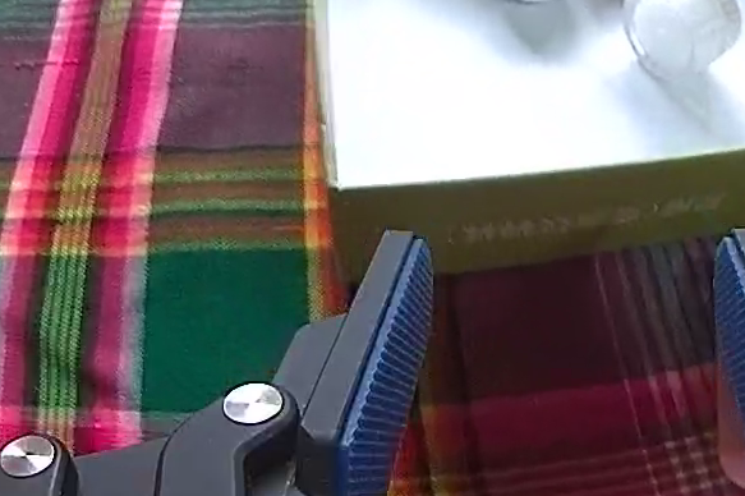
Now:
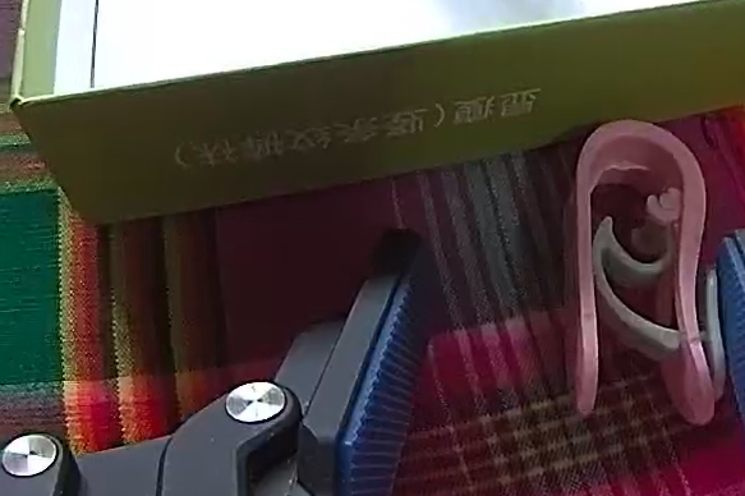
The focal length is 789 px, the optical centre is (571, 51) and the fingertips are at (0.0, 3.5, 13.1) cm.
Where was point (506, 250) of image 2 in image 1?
[684, 316]
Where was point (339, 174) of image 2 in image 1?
[559, 251]
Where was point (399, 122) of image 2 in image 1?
[622, 214]
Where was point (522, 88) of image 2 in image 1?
[711, 193]
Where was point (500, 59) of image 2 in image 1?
[698, 171]
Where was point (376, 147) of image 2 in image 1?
[599, 233]
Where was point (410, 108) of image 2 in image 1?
[631, 205]
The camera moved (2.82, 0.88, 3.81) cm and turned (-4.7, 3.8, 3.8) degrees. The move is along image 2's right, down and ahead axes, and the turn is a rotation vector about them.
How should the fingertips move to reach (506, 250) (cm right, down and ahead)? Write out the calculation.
In image 1: (684, 316)
Lens distortion: small
With the camera's turn undone = (684, 316) rotated by (4.7, -3.8, -3.8) degrees = (644, 238)
Shift in x = 644 - 506 = 138 px
Pixels from centre = 644 - 571 = 73 px
Depth = (focal length · move right - pixels from centre · move ahead) / shift = (789 · 2.82 - 73 · 3.81) / 138 = (2224.98 - 278.13) / 138 = 1946.85 / 138 = 14.1 cm
Right of the camera = (x - centre x) · depth / focal length = (506 - 571) · 14.1 / 789 = -1.2 cm
Down from the camera = (y - centre y) · depth / focal length = (250 - 51) · 14.1 / 789 = 3.6 cm
Offset = (right, down, depth) - fingertips = (-1.2, 3.6, 14.1) - (0.0, 3.5, 13.1) = (-1.2, 0.1, 1.0) cm
Between the fingers? maybe
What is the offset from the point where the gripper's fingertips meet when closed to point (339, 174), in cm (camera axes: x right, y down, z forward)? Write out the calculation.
In image 1: (559, 251)
Lens distortion: small
With the camera's turn undone = (559, 251) rotated by (4.7, -3.8, -3.8) degrees = (518, 186)
Shift in x = 518 - 339 = 179 px
Pixels from centre = 518 - 571 = -53 px
Depth = (focal length · move right - pixels from centre · move ahead) / shift = (789 · 2.82 - (-53) · 3.81) / 179 = (2224.98 - (-201.93)) / 179 = 2426.91 / 179 = 13.6 cm
Right of the camera ≈ -4.1 cm
Down from the camera ≈ 2.2 cm
Offset = (right, down, depth) - fingertips = (-4.1, 2.2, 13.6) - (0.0, 3.5, 13.1) = (-4.1, -1.3, 0.5) cm
Between the fingers? maybe
